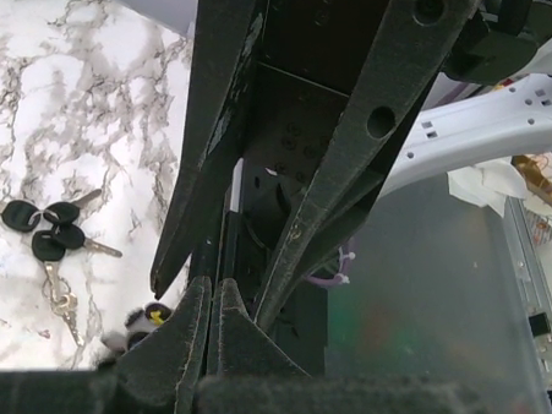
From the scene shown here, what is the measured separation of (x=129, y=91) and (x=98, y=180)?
128 millimetres

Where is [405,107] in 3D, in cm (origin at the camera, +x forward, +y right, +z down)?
(14.6, 3.8, -2.9)

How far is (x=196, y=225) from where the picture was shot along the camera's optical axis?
0.573ft

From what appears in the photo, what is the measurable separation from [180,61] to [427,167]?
33.3cm

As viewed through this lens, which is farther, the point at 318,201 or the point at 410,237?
the point at 410,237

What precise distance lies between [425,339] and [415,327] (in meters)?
0.019

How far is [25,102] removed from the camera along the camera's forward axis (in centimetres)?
43.7

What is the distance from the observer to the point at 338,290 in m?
0.544

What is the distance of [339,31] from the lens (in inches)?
6.32

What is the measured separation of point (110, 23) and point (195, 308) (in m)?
0.530

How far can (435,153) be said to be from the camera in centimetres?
41.5

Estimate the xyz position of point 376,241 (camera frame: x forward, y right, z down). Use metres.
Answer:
(0.625, 0.127, 0.045)

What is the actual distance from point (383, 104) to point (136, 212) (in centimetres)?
34.5

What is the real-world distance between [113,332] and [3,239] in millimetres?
115

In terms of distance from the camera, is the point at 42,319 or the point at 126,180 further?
the point at 126,180

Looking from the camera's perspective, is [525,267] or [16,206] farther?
[525,267]

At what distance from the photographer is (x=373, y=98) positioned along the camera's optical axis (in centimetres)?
14.6

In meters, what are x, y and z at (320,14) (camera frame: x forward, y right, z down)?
(0.159, 0.014, -0.062)

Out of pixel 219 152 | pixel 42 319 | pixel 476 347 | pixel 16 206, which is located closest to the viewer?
pixel 219 152

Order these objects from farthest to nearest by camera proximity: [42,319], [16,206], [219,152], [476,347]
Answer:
[476,347] → [16,206] → [42,319] → [219,152]

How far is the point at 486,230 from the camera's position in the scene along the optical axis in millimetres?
798

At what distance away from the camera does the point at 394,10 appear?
137mm

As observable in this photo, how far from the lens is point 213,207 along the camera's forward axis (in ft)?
0.616
